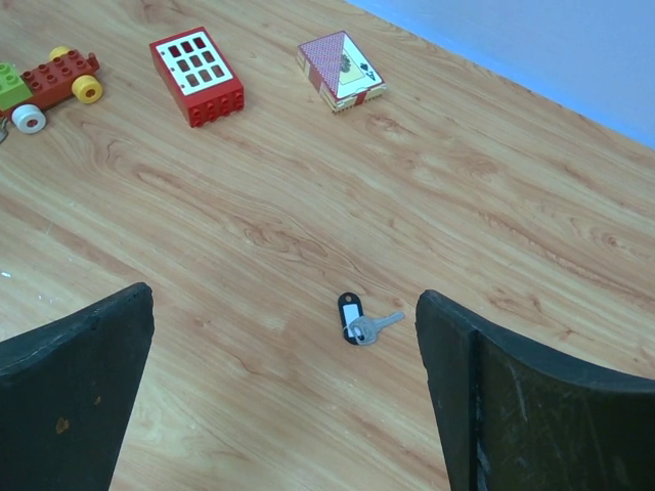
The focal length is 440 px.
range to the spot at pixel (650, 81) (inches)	19.3
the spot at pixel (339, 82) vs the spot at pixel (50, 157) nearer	spot at pixel (50, 157)
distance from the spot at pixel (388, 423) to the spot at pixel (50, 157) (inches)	16.0
